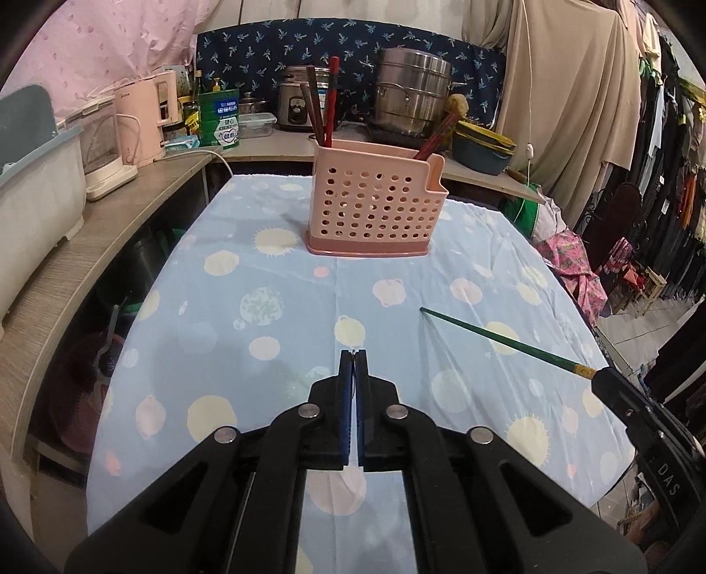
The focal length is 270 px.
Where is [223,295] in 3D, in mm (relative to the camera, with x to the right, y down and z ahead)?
(-150, 10, 288)

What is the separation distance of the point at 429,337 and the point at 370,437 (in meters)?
0.23

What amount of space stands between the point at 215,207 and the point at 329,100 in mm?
293

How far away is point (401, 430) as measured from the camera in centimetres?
7.1

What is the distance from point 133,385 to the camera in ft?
0.61

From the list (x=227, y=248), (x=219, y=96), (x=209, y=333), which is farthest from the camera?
(x=219, y=96)

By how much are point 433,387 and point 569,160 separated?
145.1cm

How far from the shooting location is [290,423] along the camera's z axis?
7.1 cm

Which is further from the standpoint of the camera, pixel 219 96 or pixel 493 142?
pixel 493 142

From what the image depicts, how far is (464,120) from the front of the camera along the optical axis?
0.88m

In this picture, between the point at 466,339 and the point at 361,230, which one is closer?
the point at 466,339

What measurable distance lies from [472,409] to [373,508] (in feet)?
0.44

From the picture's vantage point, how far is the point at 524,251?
0.48 meters

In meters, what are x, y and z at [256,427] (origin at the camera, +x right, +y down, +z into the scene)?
(-0.080, 0.117, 0.193)

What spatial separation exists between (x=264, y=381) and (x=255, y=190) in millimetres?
391

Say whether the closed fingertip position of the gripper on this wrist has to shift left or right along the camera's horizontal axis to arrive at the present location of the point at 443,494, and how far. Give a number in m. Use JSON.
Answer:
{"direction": "right", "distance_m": 0.020}

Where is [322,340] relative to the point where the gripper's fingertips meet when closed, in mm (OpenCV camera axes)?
(-31, 20, 138)

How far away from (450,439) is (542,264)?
53.4 centimetres

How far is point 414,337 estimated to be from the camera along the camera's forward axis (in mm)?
287

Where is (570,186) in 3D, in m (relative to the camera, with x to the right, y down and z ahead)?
(1.115, -0.515, 0.991)

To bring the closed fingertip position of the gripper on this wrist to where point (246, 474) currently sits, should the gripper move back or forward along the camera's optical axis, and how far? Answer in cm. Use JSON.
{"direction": "back", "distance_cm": 7.1}

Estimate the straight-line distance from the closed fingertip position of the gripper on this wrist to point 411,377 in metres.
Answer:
0.14

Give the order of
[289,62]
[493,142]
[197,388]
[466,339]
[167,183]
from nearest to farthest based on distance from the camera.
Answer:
[197,388] → [466,339] → [167,183] → [493,142] → [289,62]

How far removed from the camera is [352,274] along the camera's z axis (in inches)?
13.67

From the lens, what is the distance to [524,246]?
1.639 ft

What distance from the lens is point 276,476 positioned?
0.167 feet

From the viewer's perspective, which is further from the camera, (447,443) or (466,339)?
(466,339)
